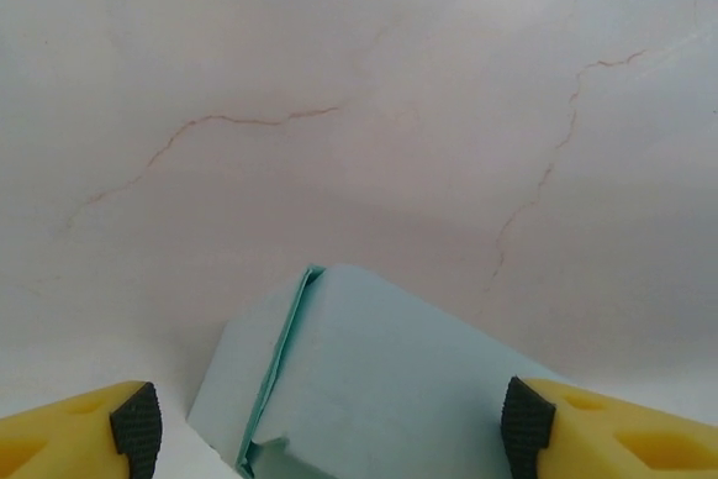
1. How far laterally do the gripper fingers have to travel to be aligned with the paper box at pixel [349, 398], in centimeters?
right by 0.4 cm
